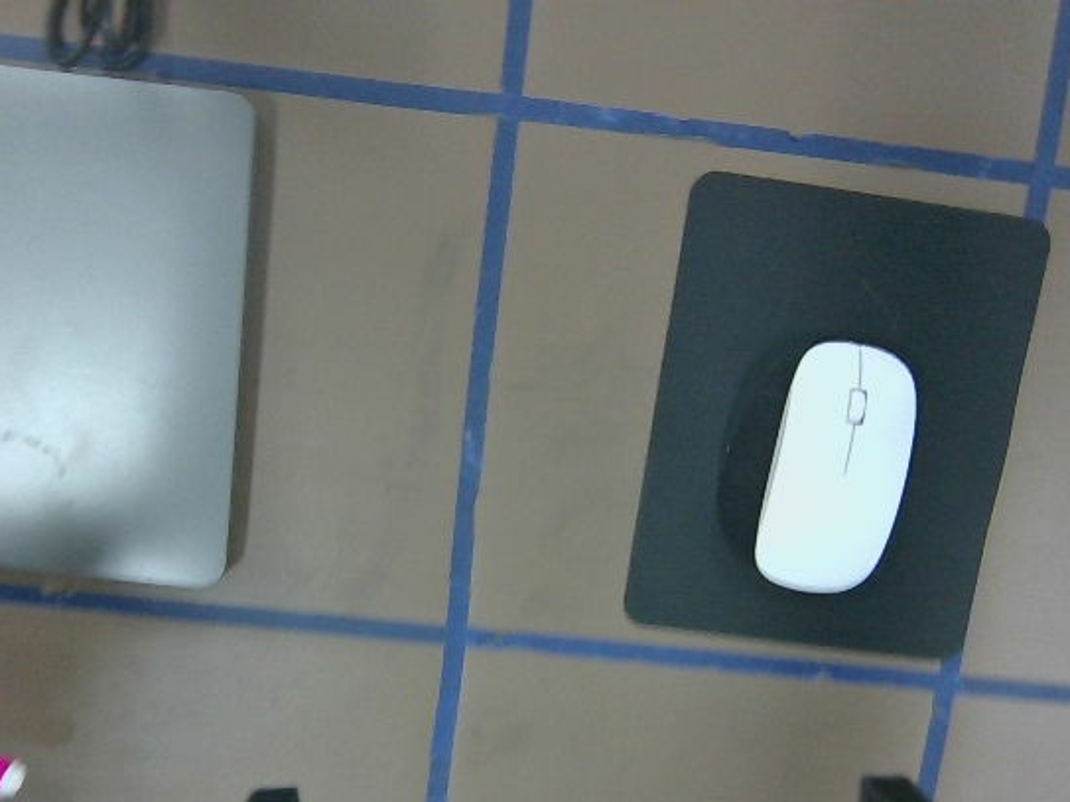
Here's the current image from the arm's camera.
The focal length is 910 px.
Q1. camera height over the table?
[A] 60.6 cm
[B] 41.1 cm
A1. B

